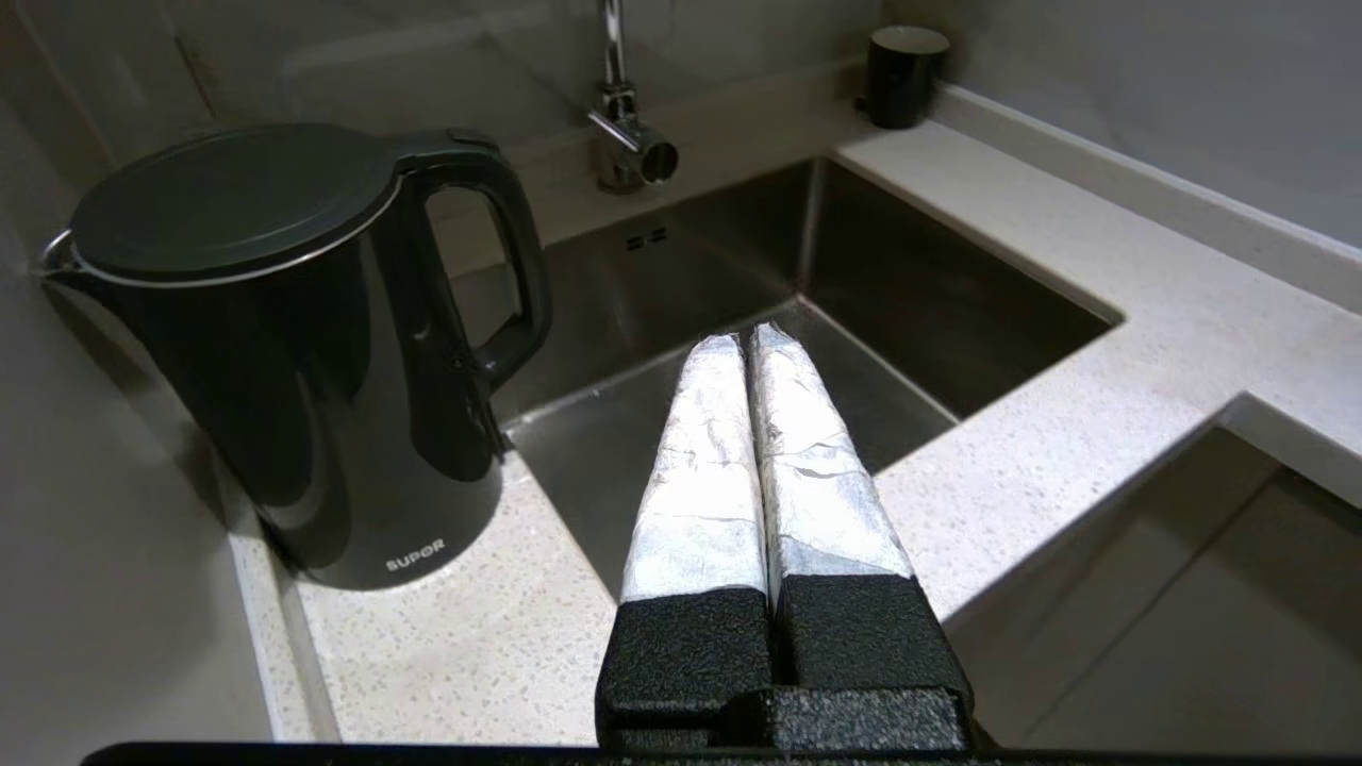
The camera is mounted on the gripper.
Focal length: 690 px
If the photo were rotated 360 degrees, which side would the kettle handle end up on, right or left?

left

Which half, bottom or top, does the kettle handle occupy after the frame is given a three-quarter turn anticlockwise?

top

